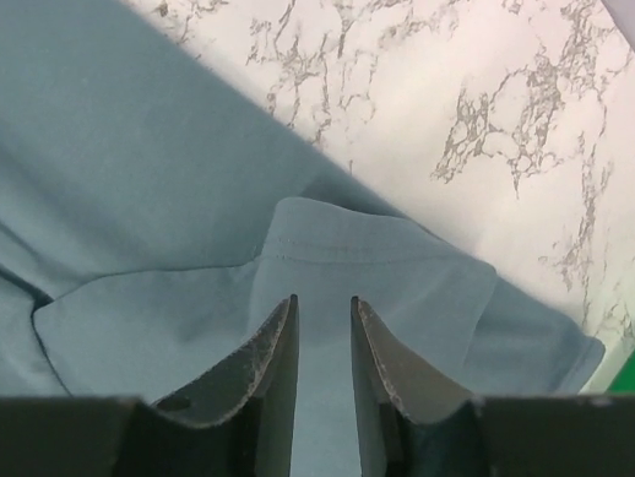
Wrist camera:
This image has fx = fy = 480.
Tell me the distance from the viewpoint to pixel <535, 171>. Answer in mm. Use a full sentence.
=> Pixel <535, 171> is at a depth of 269 mm.
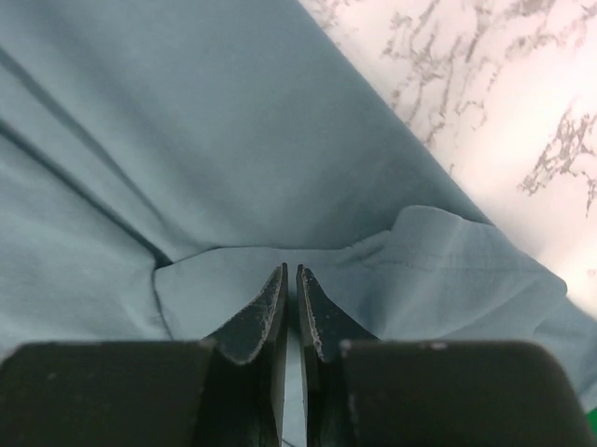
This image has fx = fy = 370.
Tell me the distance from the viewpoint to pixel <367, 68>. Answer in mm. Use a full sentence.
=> Pixel <367, 68> is at a depth of 166 mm.
